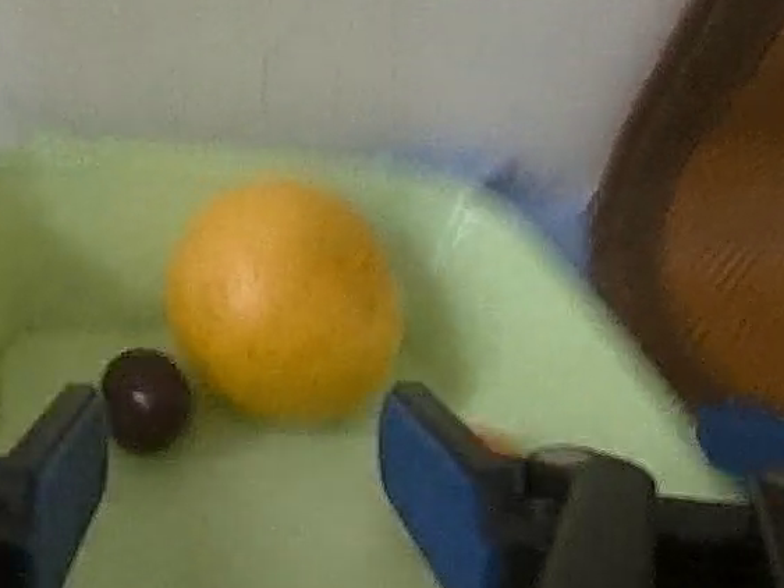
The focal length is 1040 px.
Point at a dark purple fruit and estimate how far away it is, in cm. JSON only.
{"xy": [151, 401], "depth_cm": 23.7}
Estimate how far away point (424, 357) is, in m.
0.31
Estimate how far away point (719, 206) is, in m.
0.37
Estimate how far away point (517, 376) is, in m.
0.28
